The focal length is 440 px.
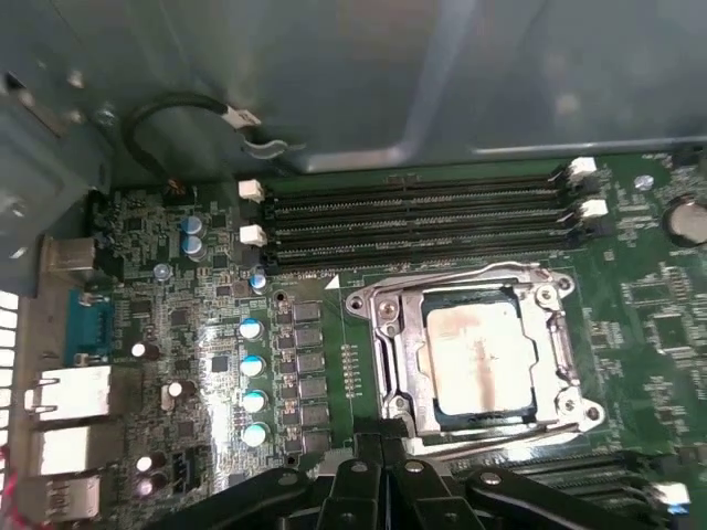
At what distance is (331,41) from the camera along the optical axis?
13.6 cm

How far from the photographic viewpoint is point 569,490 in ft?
0.564

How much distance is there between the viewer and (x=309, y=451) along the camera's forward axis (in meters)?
0.170

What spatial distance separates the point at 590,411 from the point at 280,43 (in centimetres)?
18.7

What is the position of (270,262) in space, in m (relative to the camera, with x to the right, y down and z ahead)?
(-0.034, -0.003, 0.179)

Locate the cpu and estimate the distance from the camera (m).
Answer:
(481, 356), 0.180 m

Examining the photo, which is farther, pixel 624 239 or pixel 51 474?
pixel 624 239

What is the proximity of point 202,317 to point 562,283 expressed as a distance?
161 millimetres

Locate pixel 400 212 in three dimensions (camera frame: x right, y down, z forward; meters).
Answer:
(0.022, -0.027, 0.202)

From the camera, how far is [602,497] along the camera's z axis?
172 millimetres

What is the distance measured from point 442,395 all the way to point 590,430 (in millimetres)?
67

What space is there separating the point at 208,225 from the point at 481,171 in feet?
0.430

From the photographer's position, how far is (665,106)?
185 millimetres

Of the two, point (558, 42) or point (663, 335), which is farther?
point (663, 335)

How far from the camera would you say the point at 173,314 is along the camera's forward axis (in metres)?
0.186

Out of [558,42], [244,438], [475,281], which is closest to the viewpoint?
[558,42]

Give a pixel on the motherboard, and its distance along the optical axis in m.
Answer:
[200, 332], 0.185 m

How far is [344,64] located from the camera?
5.76 inches

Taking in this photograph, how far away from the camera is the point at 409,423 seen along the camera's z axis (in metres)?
0.174
